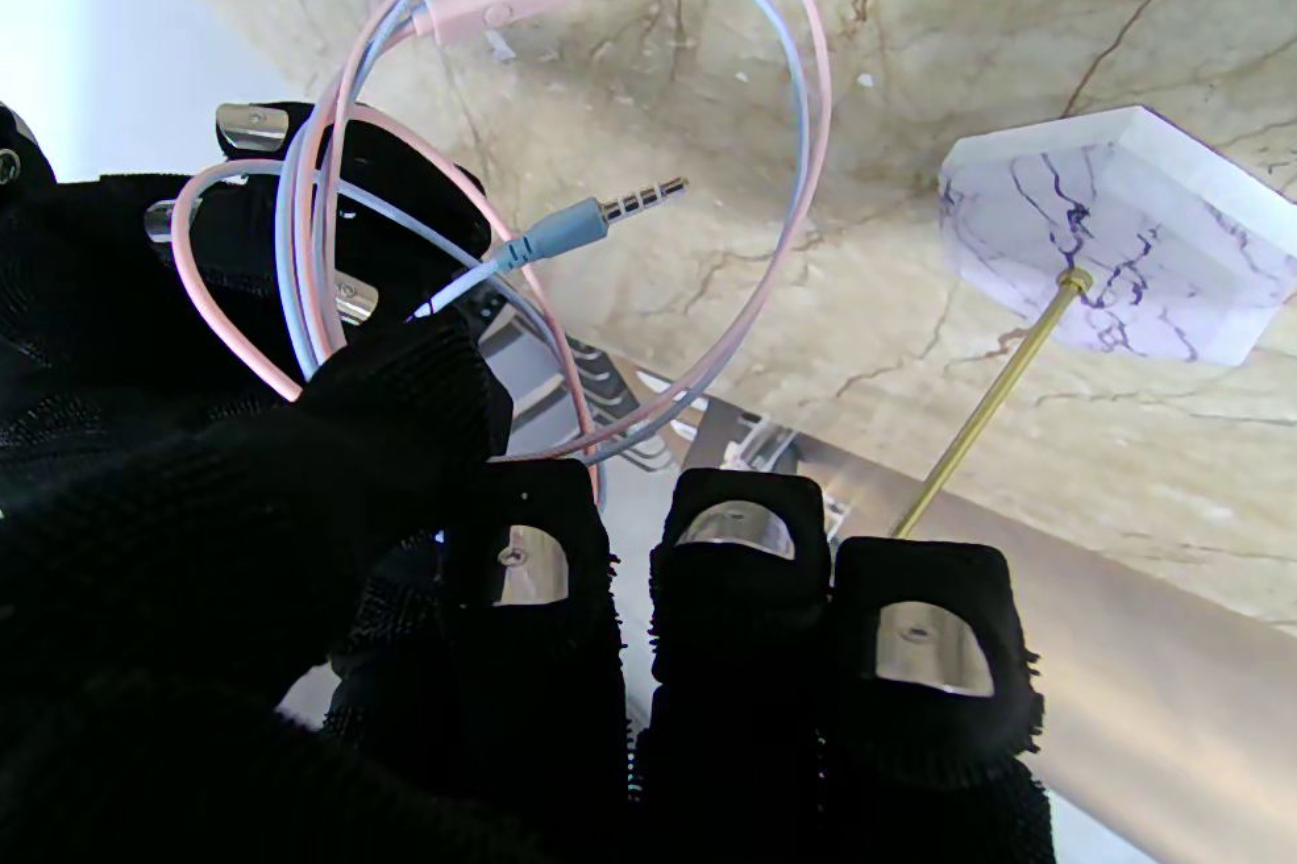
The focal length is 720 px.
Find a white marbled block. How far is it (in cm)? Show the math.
Location: (1097, 192)
Edge pixels: (968, 138), (1264, 328)
Size in the image = sqrt((1264 - 968)^2 + (328 - 138)^2) = 352 px
True size: about 9.0 cm
Distance = focal length * true size / size in the image = 720 * 9.0 / 352 = 18.4 cm
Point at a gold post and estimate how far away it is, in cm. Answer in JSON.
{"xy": [1075, 282], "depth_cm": 20.7}
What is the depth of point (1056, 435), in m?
0.332
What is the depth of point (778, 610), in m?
0.091
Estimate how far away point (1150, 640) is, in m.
0.418
